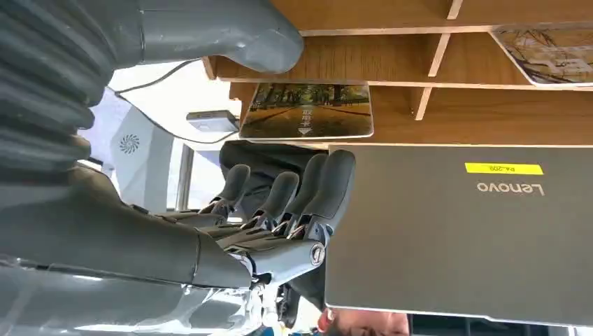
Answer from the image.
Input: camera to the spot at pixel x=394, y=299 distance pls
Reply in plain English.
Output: Roughly 253 millimetres from the viewpoint.
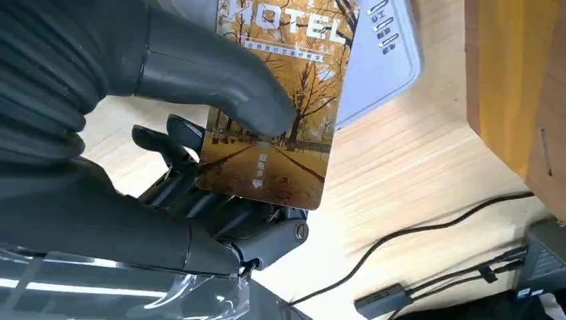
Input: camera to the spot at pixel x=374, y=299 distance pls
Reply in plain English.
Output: Roughly 398 millimetres from the viewpoint.
